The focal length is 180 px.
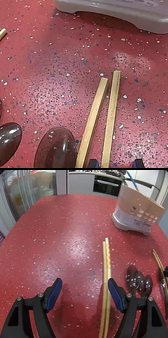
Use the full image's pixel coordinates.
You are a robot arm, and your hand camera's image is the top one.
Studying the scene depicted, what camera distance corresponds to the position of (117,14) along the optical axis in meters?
0.180

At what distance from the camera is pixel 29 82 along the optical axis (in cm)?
16.9

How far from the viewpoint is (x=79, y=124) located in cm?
13.9

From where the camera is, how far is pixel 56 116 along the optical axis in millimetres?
146

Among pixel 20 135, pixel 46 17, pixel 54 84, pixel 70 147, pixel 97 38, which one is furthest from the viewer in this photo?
pixel 46 17

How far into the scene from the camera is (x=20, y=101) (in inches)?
6.31

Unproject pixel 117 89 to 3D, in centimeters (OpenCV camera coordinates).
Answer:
(2.7, 0.4, 14.5)

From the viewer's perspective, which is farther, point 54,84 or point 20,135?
point 54,84

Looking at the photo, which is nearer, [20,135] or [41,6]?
[20,135]

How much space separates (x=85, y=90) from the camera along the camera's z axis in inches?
6.04

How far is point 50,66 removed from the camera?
0.571 ft

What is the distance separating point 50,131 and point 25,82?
2.53 inches

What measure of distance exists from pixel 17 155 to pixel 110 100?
9.2 cm

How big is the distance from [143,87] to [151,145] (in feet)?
0.167

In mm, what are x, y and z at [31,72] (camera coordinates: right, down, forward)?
(-54, -13, 175)

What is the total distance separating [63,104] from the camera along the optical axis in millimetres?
150

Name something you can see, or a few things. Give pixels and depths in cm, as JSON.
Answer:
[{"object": "single dark spoon", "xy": [55, 157], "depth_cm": 11.7}]

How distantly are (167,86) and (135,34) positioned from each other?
70mm
